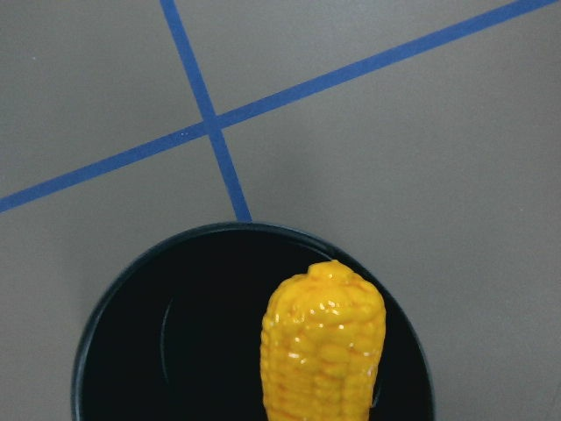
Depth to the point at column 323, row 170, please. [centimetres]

About 27.4 cm.

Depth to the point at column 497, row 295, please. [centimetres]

About 25.9 cm.

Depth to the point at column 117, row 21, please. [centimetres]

About 29.4 cm.

